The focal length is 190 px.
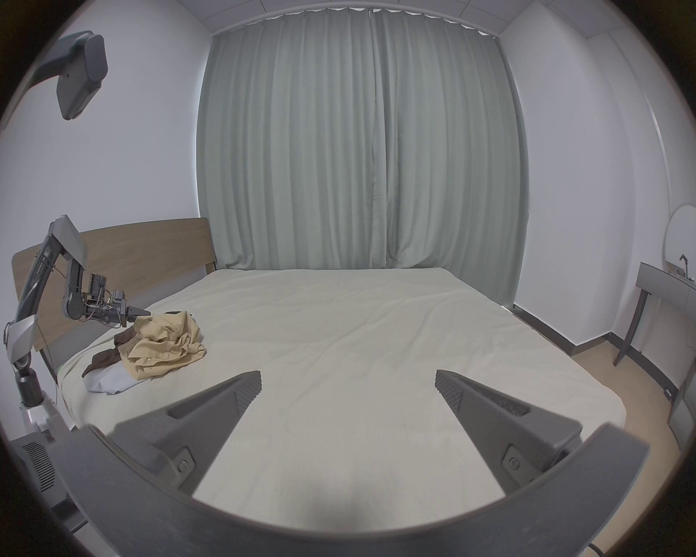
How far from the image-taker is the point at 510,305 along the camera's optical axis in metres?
1.427

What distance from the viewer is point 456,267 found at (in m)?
1.422

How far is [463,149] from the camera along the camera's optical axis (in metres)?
1.107

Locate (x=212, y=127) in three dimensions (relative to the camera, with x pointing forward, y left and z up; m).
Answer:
(1.079, 1.112, 1.251)

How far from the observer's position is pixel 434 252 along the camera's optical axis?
54.70 inches

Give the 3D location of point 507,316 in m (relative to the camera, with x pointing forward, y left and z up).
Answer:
(0.673, -0.718, -0.167)

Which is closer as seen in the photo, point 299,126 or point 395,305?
point 395,305

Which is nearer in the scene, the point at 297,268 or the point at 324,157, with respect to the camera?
the point at 324,157

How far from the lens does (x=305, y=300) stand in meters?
0.900

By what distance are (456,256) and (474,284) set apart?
0.307m

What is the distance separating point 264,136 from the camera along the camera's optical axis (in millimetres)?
1177

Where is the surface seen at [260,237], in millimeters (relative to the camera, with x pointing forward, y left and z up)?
(1438, 713, 340)

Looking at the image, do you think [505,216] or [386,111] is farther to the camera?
[505,216]

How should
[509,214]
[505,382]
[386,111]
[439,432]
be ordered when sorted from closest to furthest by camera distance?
[439,432]
[505,382]
[386,111]
[509,214]

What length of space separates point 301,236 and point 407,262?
855mm

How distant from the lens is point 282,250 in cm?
146.0

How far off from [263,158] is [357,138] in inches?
28.94

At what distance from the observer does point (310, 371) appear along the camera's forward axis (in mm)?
458

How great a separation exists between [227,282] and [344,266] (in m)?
0.885

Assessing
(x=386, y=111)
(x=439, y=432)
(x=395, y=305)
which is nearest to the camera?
(x=439, y=432)

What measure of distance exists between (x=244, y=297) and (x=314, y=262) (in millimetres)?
675

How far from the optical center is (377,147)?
1158 millimetres

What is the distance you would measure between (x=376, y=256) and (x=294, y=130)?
46.06 inches
